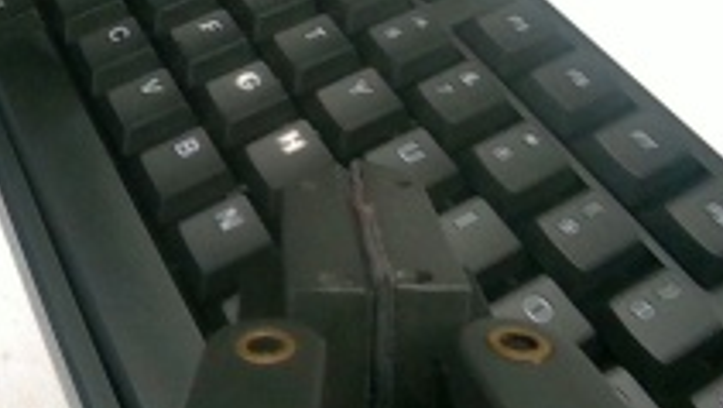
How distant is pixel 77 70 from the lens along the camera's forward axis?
0.533 ft

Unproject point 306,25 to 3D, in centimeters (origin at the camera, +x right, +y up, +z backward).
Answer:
(-1.3, 4.0, -16.4)

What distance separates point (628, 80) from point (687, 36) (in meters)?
0.049

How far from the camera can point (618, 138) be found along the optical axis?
15.0cm

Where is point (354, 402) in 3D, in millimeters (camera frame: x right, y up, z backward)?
(-1, -21, -79)

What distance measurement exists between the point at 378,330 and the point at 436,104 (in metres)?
0.083

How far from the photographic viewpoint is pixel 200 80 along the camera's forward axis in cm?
16.0

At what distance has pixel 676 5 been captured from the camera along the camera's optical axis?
0.667 ft

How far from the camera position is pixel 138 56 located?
0.524 ft

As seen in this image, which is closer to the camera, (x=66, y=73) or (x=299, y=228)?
(x=299, y=228)

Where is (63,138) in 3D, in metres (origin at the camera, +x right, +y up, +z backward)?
(-0.062, 0.014, -0.149)

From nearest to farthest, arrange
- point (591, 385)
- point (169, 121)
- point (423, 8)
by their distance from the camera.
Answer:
1. point (591, 385)
2. point (169, 121)
3. point (423, 8)

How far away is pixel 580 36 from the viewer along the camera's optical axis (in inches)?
6.62

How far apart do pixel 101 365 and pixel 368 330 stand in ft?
0.224

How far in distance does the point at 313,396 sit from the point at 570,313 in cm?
7.7

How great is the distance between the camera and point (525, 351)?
71 mm

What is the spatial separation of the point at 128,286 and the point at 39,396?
3.0 centimetres

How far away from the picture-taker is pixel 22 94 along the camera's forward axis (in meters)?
0.155

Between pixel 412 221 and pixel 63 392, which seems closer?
pixel 412 221

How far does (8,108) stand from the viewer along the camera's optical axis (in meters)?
0.153

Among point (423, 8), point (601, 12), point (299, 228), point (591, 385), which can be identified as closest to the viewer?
point (591, 385)

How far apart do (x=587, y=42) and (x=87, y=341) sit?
12.0cm
